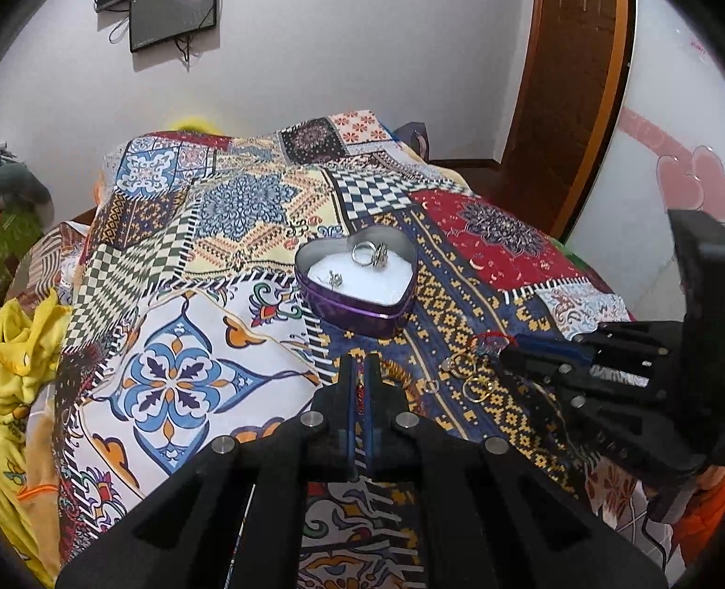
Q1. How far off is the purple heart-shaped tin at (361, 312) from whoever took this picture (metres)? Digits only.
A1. 0.194

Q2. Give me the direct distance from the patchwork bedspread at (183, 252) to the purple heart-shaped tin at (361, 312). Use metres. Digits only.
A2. 0.192

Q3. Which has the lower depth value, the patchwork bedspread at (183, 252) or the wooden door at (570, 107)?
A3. patchwork bedspread

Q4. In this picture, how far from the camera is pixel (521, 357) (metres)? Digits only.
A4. 0.155

